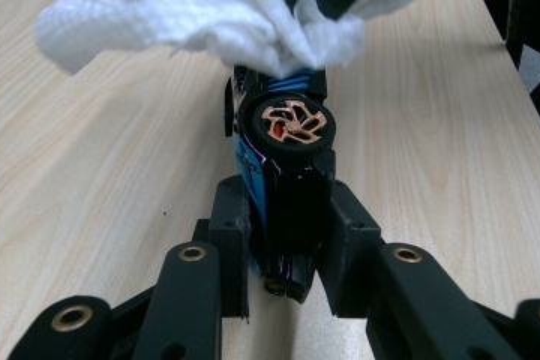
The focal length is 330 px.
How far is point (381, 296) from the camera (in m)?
0.070
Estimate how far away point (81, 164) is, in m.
0.155
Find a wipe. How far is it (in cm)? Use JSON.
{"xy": [278, 41], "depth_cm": 8.4}
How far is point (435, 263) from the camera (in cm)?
6.7
